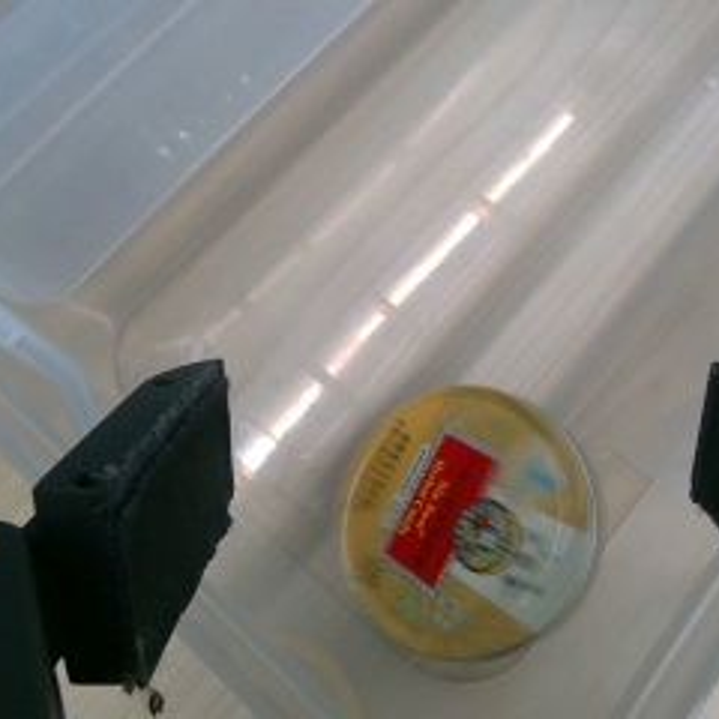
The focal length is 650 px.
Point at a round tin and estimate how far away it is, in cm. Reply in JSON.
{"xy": [465, 513], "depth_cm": 18.4}
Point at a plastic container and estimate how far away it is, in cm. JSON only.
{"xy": [546, 202], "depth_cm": 24.1}
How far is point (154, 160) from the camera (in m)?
0.253
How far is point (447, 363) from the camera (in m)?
0.224
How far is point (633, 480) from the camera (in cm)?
21.0
